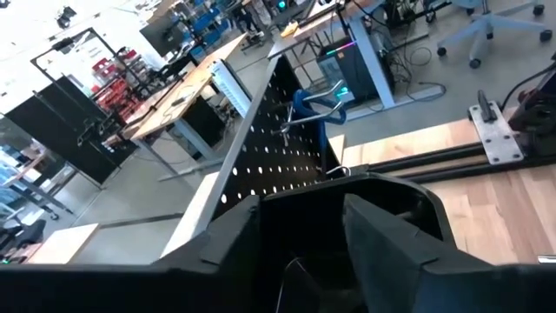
**Question:** Measure the straight-line distance from the spot at 82,237 to the spot at 386,113.
A: 2.2 m B: 4.8 m
**Answer:** A

**Question:** How far back from the lens is the spot at 82,237?
A: 1.6 m B: 0.8 m
**Answer:** A

**Question:** Report the point-to-point distance between the spot at 446,77 and the spot at 360,117.
A: 0.3 m B: 0.7 m C: 0.2 m
**Answer:** B

**Question:** Estimate how far from the lens the spot at 301,25 is.
A: 6.6 m B: 2.0 m C: 1.1 m D: 3.7 m
**Answer:** B

**Question:** As seen in the photo, which lies farther from the camera: the spot at 446,77 or the spot at 85,17?
A: the spot at 85,17 B: the spot at 446,77
**Answer:** A

**Question:** Let me know the depth of the spot at 265,156.
**Answer:** 0.2 m

**Question:** Find the depth of the spot at 386,113.
A: 6.5 m B: 11.2 m C: 3.8 m D: 2.2 m
**Answer:** D

